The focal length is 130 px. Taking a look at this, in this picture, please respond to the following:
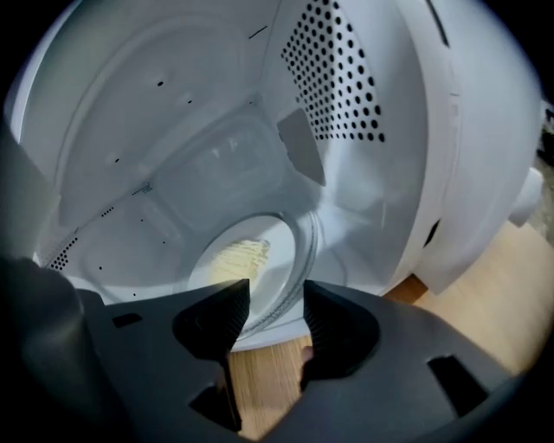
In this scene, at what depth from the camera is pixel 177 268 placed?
0.184m

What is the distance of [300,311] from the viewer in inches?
3.51

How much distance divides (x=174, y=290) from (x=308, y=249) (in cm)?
20.7

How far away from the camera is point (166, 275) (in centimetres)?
16.7

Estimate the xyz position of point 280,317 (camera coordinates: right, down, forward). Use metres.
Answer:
(0.003, 0.079, 0.091)

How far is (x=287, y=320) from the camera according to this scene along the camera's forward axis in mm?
87

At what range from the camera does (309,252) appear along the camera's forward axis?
11.7cm

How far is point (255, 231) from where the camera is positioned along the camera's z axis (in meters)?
0.162

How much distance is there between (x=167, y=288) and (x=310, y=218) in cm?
23.8

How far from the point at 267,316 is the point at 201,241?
0.199 m

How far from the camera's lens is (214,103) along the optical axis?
0.514 ft

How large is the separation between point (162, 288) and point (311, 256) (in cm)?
22.8

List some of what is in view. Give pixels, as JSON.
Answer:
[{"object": "clear plate", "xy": [281, 250]}]

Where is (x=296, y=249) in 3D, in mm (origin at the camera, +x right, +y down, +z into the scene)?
(18, 28, 119)

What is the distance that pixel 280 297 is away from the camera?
0.096 metres
